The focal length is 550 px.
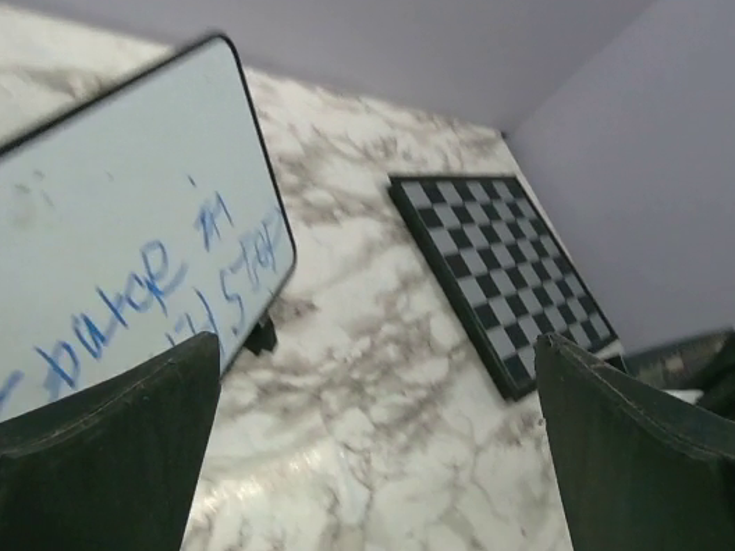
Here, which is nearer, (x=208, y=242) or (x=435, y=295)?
(x=208, y=242)

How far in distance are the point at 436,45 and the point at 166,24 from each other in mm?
361

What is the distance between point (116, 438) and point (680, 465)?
88 mm

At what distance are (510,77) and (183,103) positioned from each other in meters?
0.677

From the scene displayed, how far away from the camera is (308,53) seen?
2.285ft

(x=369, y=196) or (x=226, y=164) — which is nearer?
(x=226, y=164)

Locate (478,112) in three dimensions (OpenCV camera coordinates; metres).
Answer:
(0.195, -0.288, 0.947)

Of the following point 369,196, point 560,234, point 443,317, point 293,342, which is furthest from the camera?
point 560,234

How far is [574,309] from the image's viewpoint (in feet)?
2.560

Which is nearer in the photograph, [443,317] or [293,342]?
[293,342]

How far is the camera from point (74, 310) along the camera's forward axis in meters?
0.289

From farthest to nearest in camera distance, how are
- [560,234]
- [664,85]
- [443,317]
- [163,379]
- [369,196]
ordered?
1. [560,234]
2. [664,85]
3. [369,196]
4. [443,317]
5. [163,379]

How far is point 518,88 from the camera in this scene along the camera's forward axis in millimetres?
927

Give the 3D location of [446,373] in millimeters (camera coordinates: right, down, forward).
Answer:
(86, 107, 590)

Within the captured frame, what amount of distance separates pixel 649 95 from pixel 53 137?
2.879 feet

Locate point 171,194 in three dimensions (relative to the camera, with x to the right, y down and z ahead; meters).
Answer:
(-0.123, -0.052, 0.353)

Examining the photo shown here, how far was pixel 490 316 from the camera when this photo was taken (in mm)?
654

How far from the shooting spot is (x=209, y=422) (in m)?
0.138

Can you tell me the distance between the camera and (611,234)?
2.998 ft

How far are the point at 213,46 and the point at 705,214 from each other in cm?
75.7

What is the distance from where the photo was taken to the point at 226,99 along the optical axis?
0.402 meters

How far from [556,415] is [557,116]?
96.1 cm

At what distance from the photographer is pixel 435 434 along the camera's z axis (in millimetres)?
534
